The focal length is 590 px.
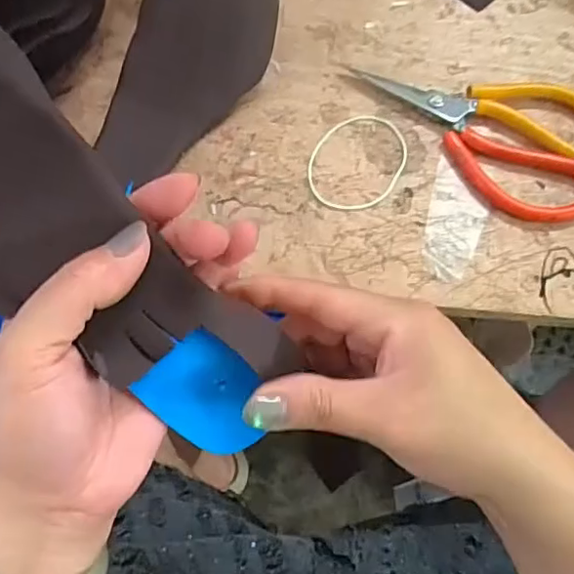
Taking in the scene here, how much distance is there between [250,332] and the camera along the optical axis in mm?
245

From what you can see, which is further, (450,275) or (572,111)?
(572,111)

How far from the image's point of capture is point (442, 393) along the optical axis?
0.753ft

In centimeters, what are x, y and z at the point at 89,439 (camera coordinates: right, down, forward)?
(-7.3, 5.7, 21.7)

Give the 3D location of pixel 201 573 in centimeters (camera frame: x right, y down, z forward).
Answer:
(-6.1, 20.6, 42.1)

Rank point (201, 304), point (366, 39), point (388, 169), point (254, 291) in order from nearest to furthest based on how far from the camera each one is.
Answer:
point (201, 304)
point (254, 291)
point (388, 169)
point (366, 39)

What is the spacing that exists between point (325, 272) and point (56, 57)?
0.23 meters

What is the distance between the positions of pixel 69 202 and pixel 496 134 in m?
0.30

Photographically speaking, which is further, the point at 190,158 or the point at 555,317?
the point at 190,158

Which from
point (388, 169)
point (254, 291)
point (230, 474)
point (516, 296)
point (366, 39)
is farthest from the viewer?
point (230, 474)

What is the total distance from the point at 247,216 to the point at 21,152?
18.8 cm

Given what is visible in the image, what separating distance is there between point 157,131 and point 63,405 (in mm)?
246

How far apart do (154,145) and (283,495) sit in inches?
29.42

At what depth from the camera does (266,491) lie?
0.99 m

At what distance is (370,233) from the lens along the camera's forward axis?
1.240 feet

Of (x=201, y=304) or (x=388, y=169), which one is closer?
(x=201, y=304)

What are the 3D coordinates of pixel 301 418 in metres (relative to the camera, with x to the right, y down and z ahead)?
(0.006, 0.052, 0.233)

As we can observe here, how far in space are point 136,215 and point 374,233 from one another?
0.19 metres

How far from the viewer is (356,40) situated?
0.45m

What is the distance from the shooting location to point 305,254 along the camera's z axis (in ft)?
1.23

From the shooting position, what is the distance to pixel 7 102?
0.20m

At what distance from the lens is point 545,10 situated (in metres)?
0.45

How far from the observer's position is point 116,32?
44.9 cm
